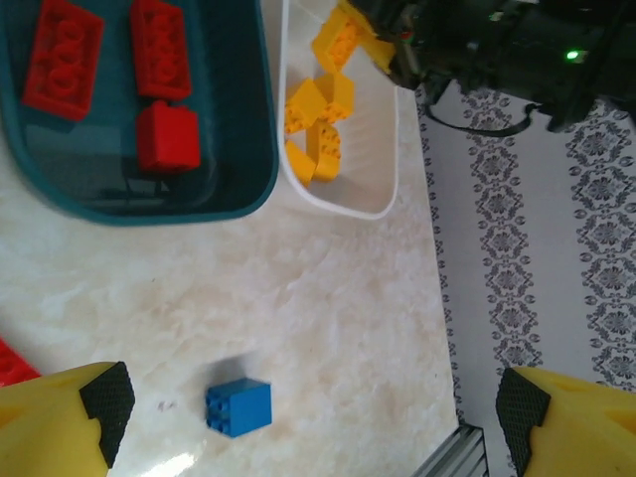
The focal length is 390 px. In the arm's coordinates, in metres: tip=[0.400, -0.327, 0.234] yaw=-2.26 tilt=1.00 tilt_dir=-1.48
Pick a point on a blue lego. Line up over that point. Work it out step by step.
Blue lego: pixel (239, 404)
Where the gripper would land: (55, 338)
Offset right in the picture ≈ 0.116 m
Offset up in the picture ≈ -0.051 m
Picture right, in the arm's axes = (cos(yaw), sin(yaw)) = (cos(-2.26), sin(-2.26)) = (-0.636, -0.772)
Picture up, in the arm's axes = (-sin(yaw), cos(yaw)) = (0.772, -0.636)
Move = offset right × picture right + offset up × picture up = 0.116 × (-0.636, -0.772) + (-0.051) × (0.772, -0.636) = (-0.113, -0.057) m
Goal = tip + move = (0.400, -0.327) + (-0.113, -0.057) = (0.287, -0.384) m
Distance to move = √((-0.113)² + (-0.057)²) = 0.127 m
Already lined up (within 0.02 m)? 0.127 ≥ 0.02, so no
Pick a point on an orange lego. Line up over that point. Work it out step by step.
Orange lego: pixel (323, 138)
Where the gripper would land: (55, 338)
Offset right in the picture ≈ 0.209 m
Offset up in the picture ≈ 0.190 m
Picture right, in the arm's axes = (cos(yaw), sin(yaw)) = (cos(-2.26), sin(-2.26)) = (-0.636, -0.772)
Picture up, in the arm's axes = (-sin(yaw), cos(yaw)) = (0.772, -0.636)
Move = offset right × picture right + offset up × picture up = 0.209 × (-0.636, -0.772) + 0.190 × (0.772, -0.636) = (0.014, -0.282) m
Goal = tip + move = (0.400, -0.327) + (0.014, -0.282) = (0.414, -0.609) m
Distance to move = √(0.014² + (-0.282)²) = 0.282 m
Already lined up (within 0.02 m)? 0.282 ≥ 0.02, so no
